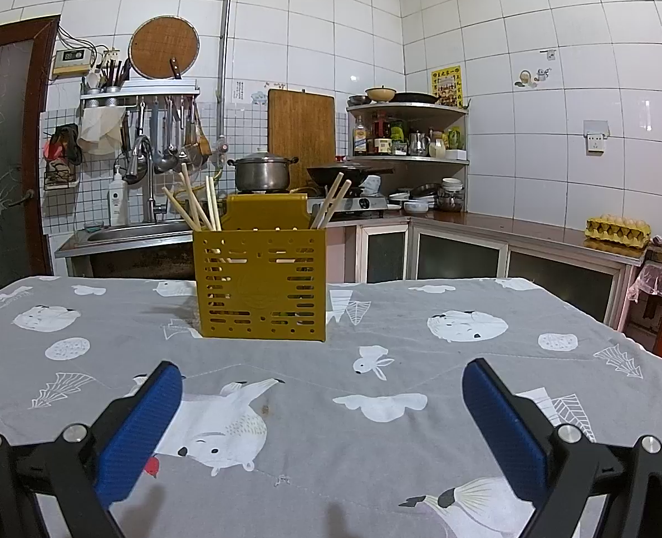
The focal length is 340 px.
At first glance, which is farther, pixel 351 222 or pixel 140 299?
pixel 351 222

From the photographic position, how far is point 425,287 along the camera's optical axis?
1.847 feet

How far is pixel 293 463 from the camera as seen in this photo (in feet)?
0.68

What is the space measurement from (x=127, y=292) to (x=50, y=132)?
52.50 inches

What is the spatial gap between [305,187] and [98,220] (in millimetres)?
1134

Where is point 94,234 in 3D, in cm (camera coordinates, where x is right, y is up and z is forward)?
(-94.9, 13.3, 113.8)

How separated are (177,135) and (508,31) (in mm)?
1939

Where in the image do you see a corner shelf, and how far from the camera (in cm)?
(408, 130), 205.6 cm

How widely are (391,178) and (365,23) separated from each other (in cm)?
114.4

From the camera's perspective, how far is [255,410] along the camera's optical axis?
26.5 centimetres

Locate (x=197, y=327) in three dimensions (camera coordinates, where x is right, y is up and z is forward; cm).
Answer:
(-17.1, -7.6, 41.3)

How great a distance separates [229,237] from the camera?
0.37 metres

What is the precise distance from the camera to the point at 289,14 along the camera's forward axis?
163.7 centimetres

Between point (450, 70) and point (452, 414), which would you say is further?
point (450, 70)

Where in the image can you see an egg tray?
(617, 228)

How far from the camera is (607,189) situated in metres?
1.24

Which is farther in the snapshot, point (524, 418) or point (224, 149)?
point (224, 149)

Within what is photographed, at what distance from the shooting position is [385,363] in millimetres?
342

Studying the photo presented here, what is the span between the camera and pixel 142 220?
1441mm
